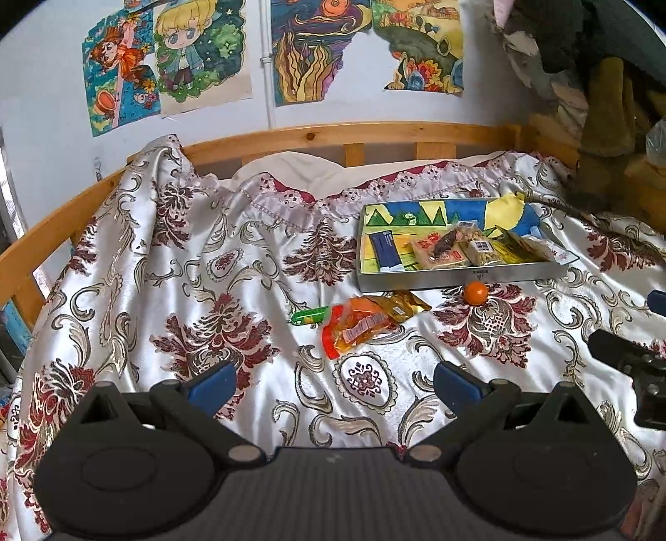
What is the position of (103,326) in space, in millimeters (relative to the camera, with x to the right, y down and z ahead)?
(-264, 42, 276)

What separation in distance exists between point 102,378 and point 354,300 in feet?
0.967

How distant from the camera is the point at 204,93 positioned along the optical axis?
630mm

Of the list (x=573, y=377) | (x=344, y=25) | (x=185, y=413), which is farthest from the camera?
(x=344, y=25)

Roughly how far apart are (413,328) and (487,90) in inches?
31.36

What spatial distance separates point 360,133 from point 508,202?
389 mm

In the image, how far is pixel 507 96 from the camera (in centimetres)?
70.0

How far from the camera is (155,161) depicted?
19.05 inches

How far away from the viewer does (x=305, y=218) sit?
2.074 feet

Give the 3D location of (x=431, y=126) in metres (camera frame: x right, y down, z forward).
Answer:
(0.247, -0.423, 0.699)

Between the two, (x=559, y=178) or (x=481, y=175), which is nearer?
(x=559, y=178)

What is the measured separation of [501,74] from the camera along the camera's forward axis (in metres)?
0.658

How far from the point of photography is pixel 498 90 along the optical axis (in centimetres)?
69.1

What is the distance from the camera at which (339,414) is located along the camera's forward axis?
0.932 feet

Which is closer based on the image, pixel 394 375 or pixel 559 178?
pixel 394 375

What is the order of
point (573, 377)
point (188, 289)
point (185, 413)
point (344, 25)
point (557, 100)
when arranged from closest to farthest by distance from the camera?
1. point (185, 413)
2. point (573, 377)
3. point (188, 289)
4. point (557, 100)
5. point (344, 25)

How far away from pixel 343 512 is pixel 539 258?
505 mm

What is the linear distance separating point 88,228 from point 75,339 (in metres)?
0.242

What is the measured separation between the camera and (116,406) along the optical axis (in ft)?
0.219

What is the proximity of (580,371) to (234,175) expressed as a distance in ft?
2.480

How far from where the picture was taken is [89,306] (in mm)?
294

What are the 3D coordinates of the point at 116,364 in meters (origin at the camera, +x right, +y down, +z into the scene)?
(-0.206, 0.071, 0.230)
